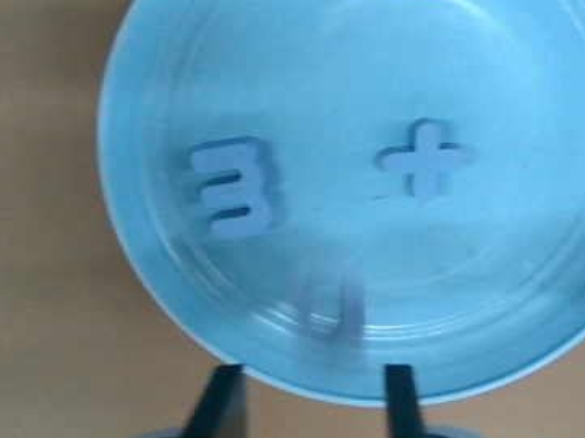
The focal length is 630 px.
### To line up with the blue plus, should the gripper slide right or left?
right

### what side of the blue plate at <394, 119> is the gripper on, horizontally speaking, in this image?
left

